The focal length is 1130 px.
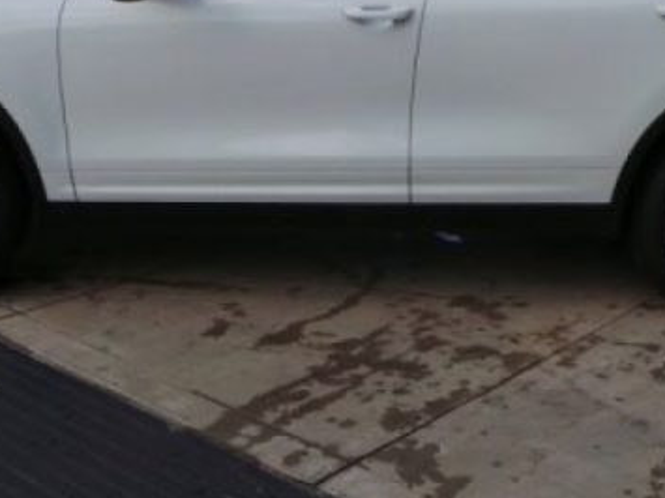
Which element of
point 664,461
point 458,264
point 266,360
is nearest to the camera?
point 664,461

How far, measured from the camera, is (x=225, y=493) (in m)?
3.04

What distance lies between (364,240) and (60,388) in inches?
75.8

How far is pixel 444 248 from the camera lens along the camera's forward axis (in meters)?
5.12

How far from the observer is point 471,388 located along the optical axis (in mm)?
3668

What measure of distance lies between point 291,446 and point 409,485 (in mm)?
400

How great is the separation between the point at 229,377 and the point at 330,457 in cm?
65

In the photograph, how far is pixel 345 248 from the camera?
5098 millimetres

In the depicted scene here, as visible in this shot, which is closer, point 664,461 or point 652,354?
point 664,461

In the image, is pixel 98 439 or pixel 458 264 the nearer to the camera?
pixel 98 439

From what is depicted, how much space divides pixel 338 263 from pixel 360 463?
1783mm

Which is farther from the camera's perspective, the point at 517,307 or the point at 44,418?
the point at 517,307

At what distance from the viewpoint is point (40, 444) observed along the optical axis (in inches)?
130

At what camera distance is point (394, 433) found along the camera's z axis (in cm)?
337

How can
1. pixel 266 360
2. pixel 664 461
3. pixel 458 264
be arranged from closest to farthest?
pixel 664 461, pixel 266 360, pixel 458 264

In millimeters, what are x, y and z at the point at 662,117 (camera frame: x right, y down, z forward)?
(1162, -464, 3989)

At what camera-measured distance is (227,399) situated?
359 cm

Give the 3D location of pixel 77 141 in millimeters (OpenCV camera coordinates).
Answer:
(-918, -387, 4106)

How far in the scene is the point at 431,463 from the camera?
10.5ft

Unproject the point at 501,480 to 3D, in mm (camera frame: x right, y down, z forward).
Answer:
(469, 643, 3109)

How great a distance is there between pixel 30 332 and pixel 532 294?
6.40 feet

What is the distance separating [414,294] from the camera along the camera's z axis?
4.52 meters

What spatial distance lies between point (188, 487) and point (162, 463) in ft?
0.55
